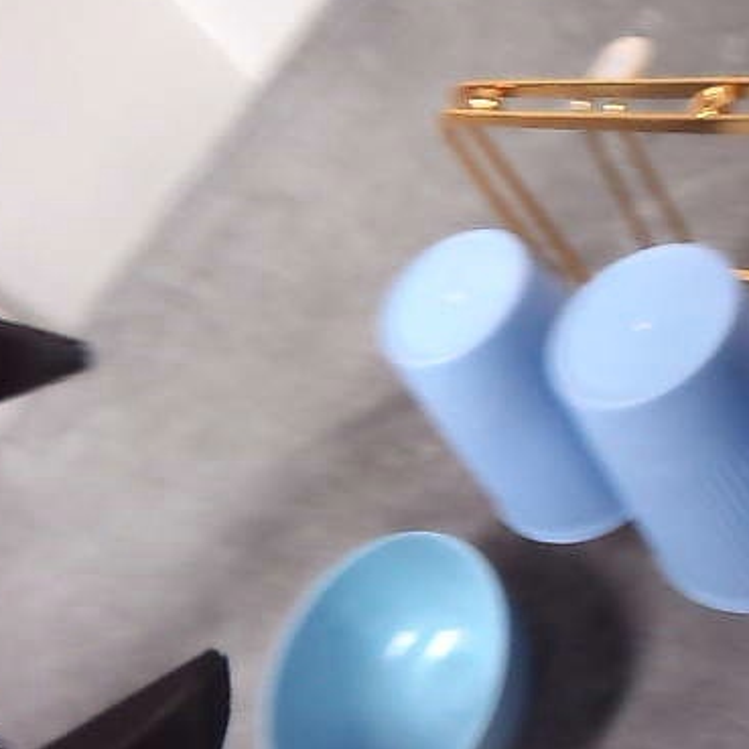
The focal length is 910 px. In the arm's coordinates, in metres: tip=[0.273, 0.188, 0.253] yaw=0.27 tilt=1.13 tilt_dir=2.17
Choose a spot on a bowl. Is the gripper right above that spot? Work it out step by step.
Bowl: at (396, 674)
Where the gripper would land: below the image
Offset right in the image ≈ -0.192 m
Offset up in the image ≈ 0.123 m
Image right, in the arm's axes = (cos(yaw), sin(yaw)) = (cos(0.27), sin(0.27)) = (0.964, 0.267)
Image up, in the arm's axes = (-sin(yaw), cos(yaw)) = (-0.267, 0.964)
Move = offset right * image right + offset up * image up = -0.192 * (0.964, 0.267) + 0.123 * (-0.267, 0.964) = (-0.218, 0.067) m
Target = tip + move = (0.273, 0.188) + (-0.218, 0.067) = (0.055, 0.255) m
Distance to move = sqrt((-0.218)^2 + 0.067^2) = 0.228 m
Lined up (within 0.02 m)? 0.228 >= 0.02, so no
